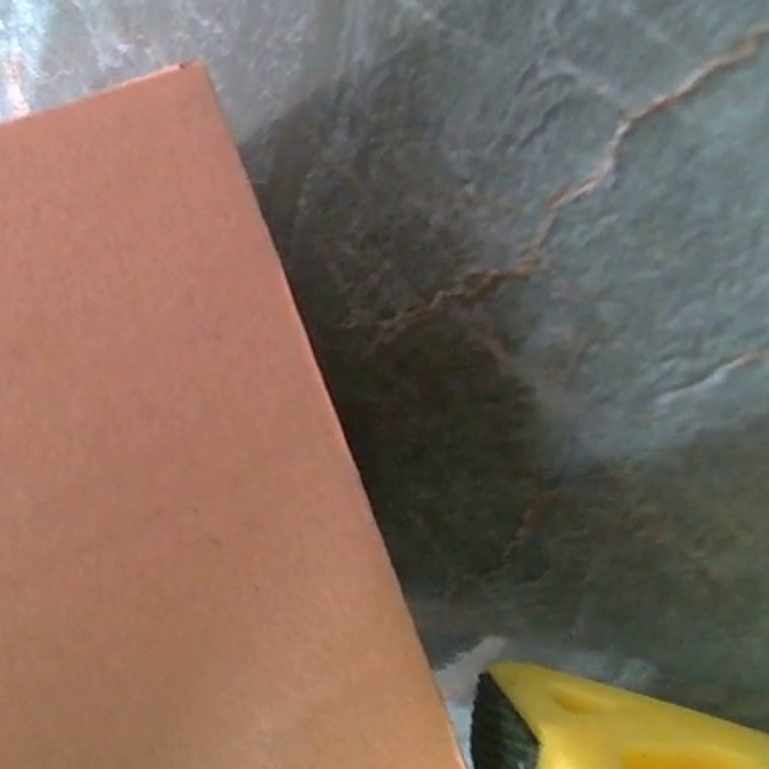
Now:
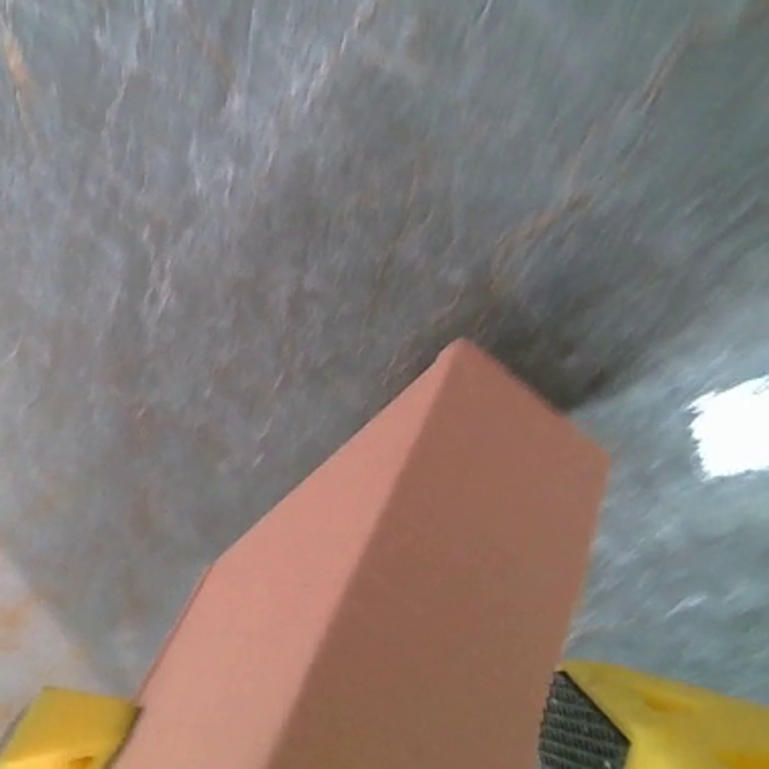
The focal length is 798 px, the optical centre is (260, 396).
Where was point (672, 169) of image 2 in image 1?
out of view
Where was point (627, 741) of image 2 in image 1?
on the gripper
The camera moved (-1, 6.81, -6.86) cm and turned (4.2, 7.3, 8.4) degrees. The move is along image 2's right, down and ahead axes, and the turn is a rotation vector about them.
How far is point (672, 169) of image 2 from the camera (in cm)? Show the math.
In image 1: out of view, so can't triangulate
Depth by eye ≈ 13.5 cm
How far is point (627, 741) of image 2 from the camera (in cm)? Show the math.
In image 1: it moves with the camera, so can't triangulate
Depth by eye ≈ 7.3 cm
